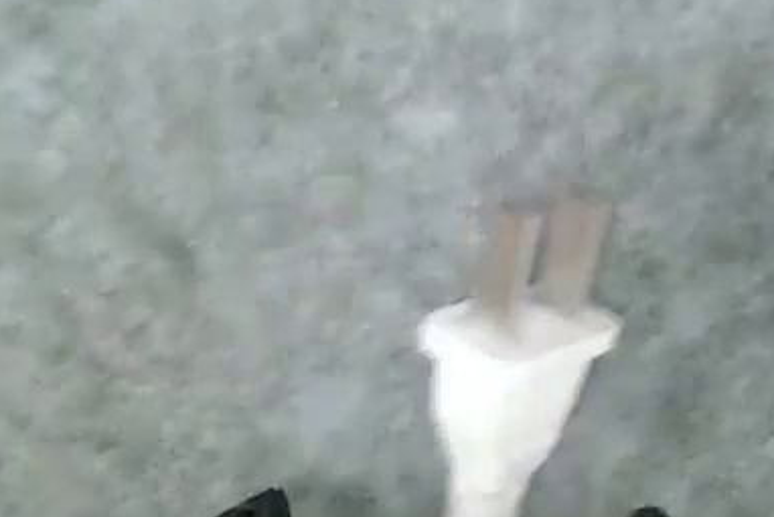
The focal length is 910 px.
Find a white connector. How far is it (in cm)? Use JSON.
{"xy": [511, 351], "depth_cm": 11.2}
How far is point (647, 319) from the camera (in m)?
0.126
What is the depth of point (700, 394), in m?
0.133
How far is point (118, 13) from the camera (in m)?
0.100
